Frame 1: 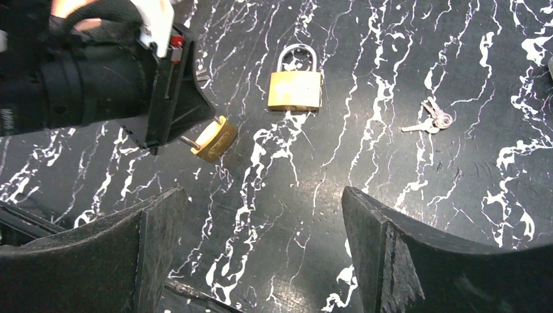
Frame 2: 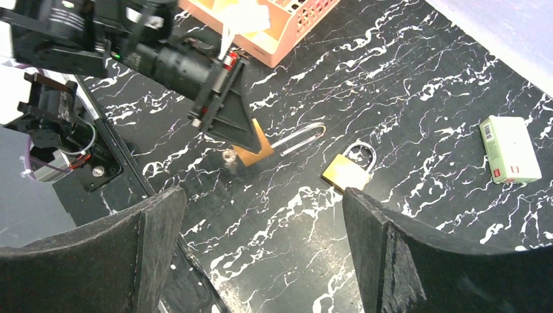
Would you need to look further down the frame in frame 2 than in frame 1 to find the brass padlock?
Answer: yes
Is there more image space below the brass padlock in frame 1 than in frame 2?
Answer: yes
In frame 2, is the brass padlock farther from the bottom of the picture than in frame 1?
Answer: no
